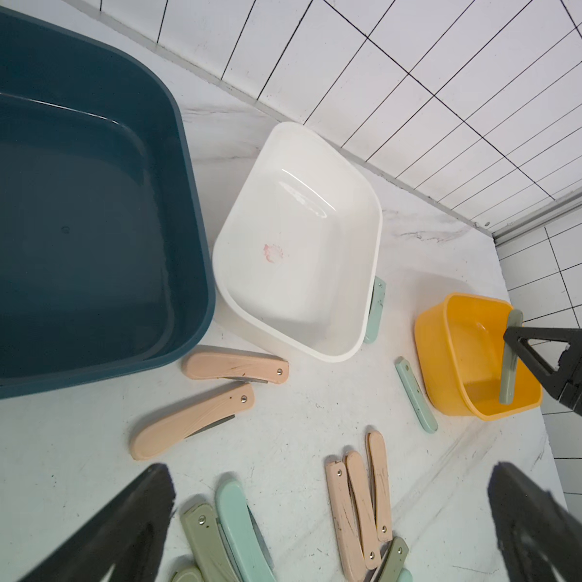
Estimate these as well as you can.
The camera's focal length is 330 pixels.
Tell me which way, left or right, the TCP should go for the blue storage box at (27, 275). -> Left.
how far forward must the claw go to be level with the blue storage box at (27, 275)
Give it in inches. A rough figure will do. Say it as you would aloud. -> Six inches.
